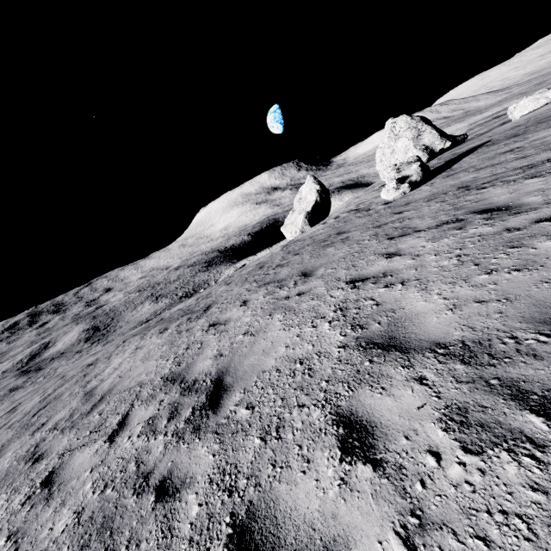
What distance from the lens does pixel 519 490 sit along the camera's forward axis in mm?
1456

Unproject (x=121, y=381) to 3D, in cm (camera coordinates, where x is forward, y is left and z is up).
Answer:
(692, 386, -267)

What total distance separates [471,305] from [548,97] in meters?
25.2

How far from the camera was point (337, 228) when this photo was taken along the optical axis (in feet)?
40.6

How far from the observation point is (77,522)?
295cm

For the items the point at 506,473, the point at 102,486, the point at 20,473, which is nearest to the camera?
the point at 506,473

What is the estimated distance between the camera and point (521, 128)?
43.1ft

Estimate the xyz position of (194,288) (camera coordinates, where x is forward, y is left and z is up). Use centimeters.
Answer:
(7631, 2254, -370)

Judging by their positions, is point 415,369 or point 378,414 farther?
point 415,369

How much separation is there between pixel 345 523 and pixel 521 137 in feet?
47.8

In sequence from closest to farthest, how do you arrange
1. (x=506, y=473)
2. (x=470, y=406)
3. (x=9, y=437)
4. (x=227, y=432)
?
(x=506, y=473) → (x=470, y=406) → (x=227, y=432) → (x=9, y=437)

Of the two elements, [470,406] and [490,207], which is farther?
[490,207]

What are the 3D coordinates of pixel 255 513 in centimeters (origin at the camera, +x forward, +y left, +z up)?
(206, 15, -178)

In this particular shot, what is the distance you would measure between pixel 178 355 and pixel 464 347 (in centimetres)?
587

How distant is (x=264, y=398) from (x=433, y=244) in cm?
398

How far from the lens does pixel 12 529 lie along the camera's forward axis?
341cm

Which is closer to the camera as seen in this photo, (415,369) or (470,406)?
(470,406)

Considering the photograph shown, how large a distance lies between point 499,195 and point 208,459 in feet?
23.2

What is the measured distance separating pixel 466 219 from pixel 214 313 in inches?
267

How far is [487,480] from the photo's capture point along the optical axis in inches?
61.3

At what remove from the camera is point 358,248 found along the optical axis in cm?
724

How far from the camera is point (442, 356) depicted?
8.33ft

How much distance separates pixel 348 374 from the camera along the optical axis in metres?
2.96
